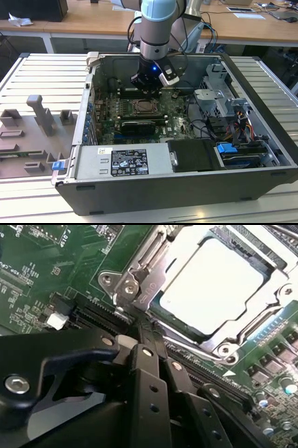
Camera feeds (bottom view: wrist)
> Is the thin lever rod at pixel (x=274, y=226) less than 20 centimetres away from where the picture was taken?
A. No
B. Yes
B.
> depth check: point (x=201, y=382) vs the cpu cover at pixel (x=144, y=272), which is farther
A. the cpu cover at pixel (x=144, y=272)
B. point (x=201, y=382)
B.
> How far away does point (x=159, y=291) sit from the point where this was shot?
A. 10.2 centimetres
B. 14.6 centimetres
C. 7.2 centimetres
B.
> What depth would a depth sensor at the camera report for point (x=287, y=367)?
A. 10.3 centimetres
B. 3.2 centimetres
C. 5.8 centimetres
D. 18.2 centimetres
D.
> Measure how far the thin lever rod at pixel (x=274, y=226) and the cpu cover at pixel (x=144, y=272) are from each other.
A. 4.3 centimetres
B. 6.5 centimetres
B.
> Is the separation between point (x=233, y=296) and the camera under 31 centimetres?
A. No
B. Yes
B.
